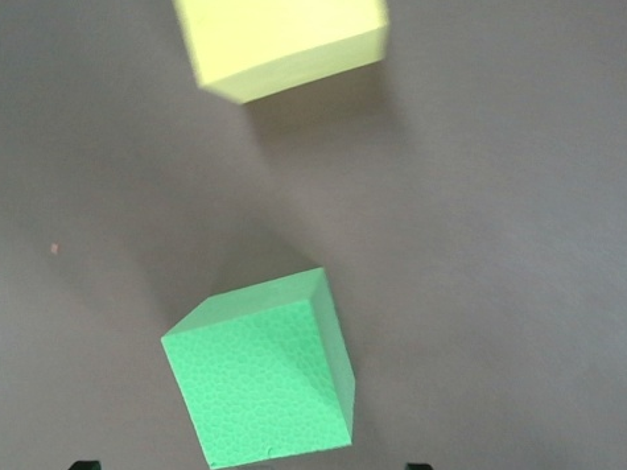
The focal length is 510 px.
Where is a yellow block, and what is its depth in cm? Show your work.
Pixel: (264, 36)
Endpoints: (185, 39), (384, 39)
Size in pixels = 384 - 185 = 199 px
Real size ≈ 6.8 cm
Distance from the camera = focal length * real size / size in pixels = 510 * 6.8 / 199 = 17.4 cm
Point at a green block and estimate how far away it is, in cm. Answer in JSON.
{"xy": [259, 358], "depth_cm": 18.8}
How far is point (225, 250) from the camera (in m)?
0.248
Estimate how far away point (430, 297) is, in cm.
23.9
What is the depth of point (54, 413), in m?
0.289
